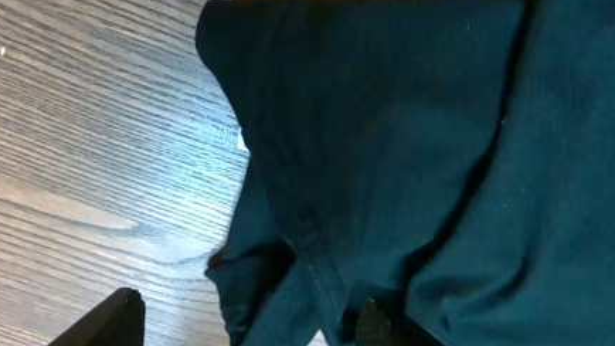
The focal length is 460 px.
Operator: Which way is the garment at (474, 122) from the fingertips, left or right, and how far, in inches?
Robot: Just about 3.2 inches right.
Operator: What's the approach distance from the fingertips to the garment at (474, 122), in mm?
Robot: 84 millimeters forward.
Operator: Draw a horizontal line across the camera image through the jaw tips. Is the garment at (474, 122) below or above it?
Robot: In the camera image, the garment at (474, 122) is above the jaw tips.
